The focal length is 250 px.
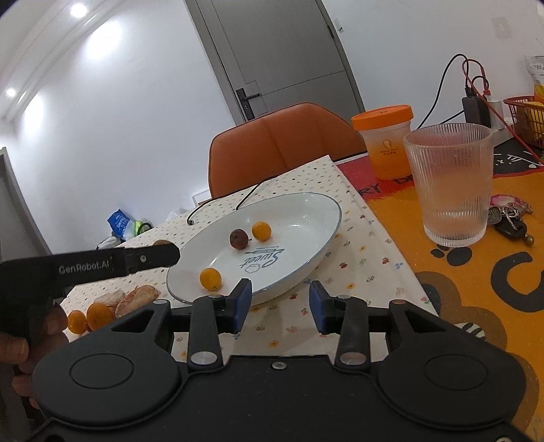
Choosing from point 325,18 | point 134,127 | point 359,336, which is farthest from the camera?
point 134,127

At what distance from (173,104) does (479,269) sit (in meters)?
1.918

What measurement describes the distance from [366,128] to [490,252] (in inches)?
9.95

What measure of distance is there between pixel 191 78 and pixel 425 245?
5.972 ft

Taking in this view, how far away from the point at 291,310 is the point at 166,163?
185.5cm

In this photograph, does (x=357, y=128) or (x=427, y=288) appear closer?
(x=427, y=288)

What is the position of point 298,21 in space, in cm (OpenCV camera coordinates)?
(12.4, -139.3, 132.5)

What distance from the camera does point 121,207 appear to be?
6.195ft

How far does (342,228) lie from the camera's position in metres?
0.288

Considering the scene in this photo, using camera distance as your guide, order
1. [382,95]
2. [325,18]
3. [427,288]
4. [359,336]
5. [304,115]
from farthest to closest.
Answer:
1. [325,18]
2. [382,95]
3. [304,115]
4. [427,288]
5. [359,336]

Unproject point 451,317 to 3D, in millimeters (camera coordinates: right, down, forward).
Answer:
(120, 65, 139)

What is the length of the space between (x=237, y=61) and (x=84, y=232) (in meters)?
2.101

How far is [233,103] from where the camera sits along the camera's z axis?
62.31 inches

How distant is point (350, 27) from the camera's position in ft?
3.636

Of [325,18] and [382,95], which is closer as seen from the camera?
[382,95]

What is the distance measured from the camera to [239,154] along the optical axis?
70.7cm

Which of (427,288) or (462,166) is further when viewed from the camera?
(427,288)

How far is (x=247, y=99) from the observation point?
1574mm

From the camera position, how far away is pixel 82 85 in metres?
1.409

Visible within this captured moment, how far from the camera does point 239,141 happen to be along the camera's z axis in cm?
72.0

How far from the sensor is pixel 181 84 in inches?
59.39

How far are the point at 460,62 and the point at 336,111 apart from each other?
1.147 metres

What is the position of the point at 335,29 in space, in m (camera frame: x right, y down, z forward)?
(0.379, -1.340, 1.333)
